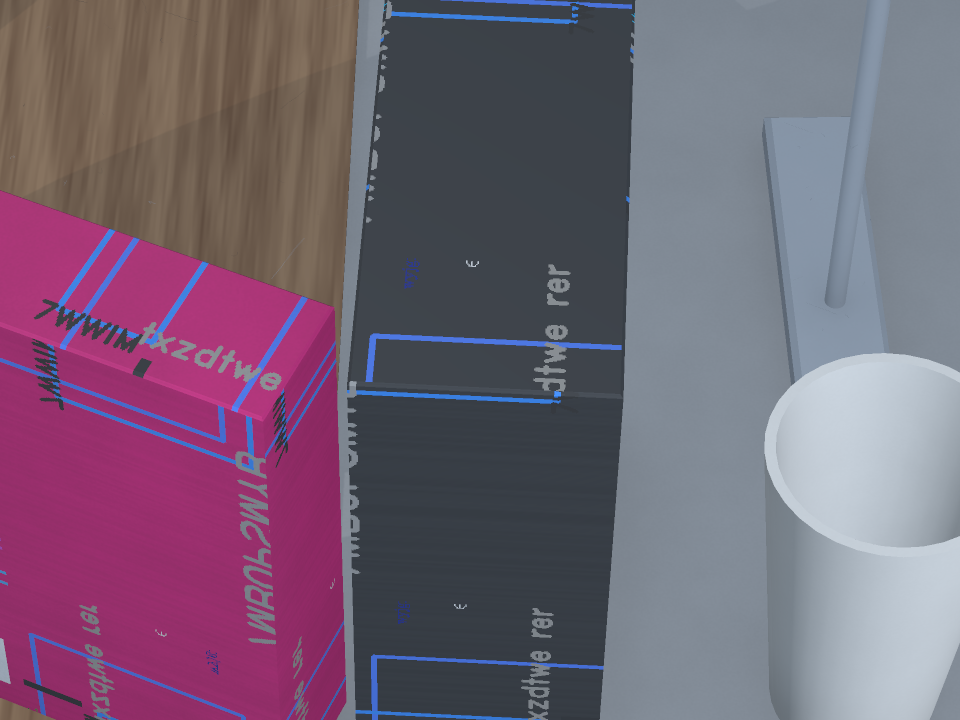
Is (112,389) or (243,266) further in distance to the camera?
(243,266)

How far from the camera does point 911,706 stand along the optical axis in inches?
36.24

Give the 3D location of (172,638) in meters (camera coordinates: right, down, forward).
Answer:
(-0.081, 0.073, 0.882)

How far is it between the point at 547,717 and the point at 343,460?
0.536 ft

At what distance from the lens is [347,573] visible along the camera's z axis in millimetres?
979

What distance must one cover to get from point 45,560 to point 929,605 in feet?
0.759

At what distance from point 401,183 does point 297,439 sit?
0.069 metres

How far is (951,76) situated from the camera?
1.112 m

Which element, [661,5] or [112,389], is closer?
[112,389]

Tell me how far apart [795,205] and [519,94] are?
251mm

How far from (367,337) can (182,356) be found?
2.13 inches

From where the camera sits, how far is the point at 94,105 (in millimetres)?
1095

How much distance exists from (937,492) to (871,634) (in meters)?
0.054

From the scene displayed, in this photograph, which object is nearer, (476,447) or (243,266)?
(476,447)

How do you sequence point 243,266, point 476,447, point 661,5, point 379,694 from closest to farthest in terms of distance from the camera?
point 476,447
point 379,694
point 243,266
point 661,5

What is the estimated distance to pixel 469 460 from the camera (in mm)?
785

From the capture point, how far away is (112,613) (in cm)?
88.6

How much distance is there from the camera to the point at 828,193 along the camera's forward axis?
1061 millimetres

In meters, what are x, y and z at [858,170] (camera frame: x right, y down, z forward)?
(0.111, -0.056, 0.983)

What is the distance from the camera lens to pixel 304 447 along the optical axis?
82.9 centimetres

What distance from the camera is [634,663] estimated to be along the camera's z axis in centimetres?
96.0

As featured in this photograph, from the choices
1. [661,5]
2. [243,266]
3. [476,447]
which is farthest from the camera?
[661,5]

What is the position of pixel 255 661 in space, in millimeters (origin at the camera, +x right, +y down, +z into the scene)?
(-58, 78, 873)
